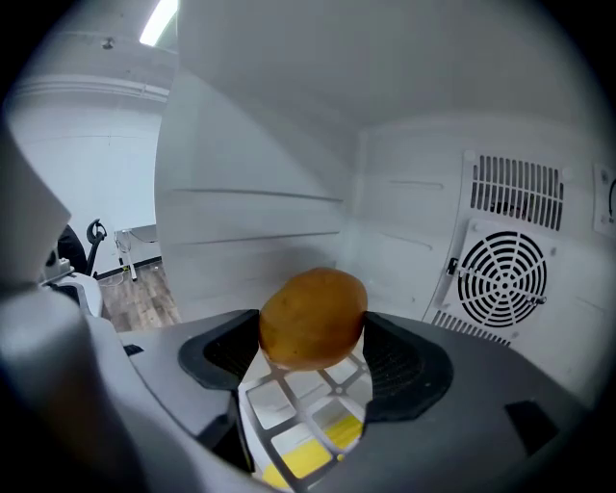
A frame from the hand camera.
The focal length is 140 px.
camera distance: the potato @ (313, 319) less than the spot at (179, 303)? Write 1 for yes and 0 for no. 1
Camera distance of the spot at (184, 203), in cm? 8.3
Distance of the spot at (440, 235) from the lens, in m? 0.098
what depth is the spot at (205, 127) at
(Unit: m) 0.074
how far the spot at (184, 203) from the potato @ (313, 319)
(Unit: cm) 11.5
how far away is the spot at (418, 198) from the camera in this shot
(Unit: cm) 11.0
